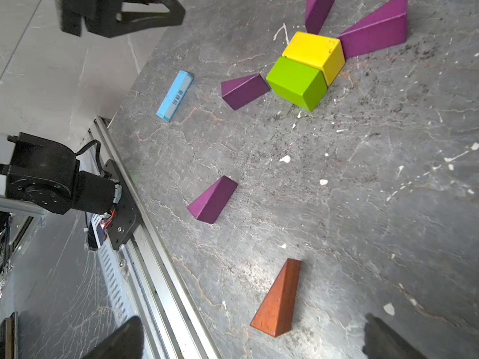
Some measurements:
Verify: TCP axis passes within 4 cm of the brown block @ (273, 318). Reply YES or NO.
NO

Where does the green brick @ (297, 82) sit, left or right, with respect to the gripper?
right

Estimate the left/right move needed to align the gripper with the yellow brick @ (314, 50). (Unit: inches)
right by 2.2 in

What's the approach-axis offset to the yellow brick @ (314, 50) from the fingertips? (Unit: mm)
211 mm

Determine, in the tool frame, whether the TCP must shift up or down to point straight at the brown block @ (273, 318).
down

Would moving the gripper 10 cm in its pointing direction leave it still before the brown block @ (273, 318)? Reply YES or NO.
NO

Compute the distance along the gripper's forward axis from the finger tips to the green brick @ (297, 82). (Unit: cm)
19.8 cm

